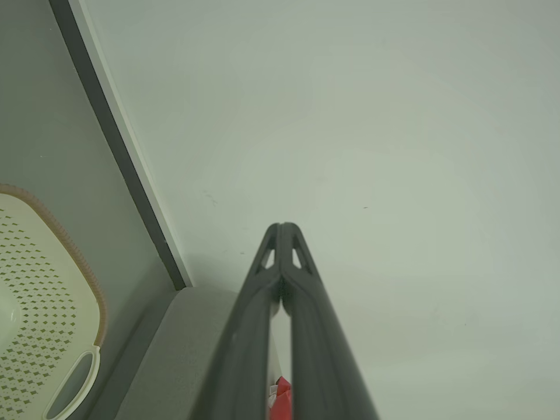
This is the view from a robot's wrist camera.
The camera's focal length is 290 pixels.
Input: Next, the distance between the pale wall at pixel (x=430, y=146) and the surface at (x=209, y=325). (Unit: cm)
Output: Roughly 63.7 centimeters.
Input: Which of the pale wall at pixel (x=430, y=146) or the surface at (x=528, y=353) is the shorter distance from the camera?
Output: Going with the pale wall at pixel (x=430, y=146).
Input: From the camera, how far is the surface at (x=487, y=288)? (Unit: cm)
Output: The surface at (x=487, y=288) sits about 71.0 centimeters away.
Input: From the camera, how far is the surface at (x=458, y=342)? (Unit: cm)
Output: It's roughly 81.4 centimeters from the lens.
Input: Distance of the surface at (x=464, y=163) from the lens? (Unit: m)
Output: The surface at (x=464, y=163) sits about 0.584 meters away.
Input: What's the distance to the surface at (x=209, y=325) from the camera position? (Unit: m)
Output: Roughly 0.665 meters from the viewpoint.
